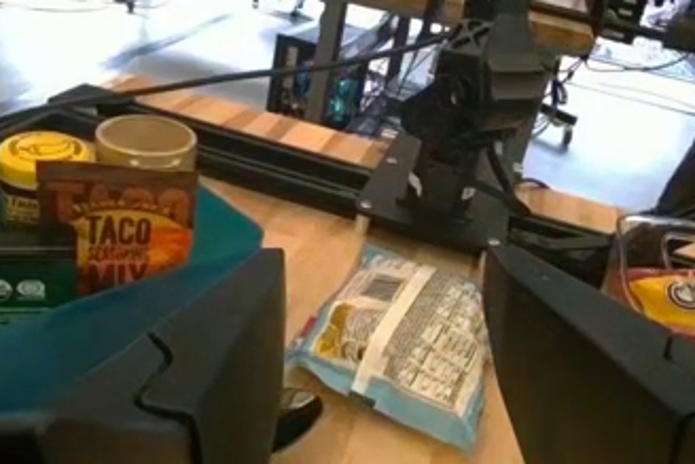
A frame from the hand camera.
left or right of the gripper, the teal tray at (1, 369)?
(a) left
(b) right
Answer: (a)
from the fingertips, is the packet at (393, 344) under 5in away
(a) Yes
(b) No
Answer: (b)
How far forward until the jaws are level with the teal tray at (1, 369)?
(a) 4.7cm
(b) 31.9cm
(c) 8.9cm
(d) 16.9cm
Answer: (d)
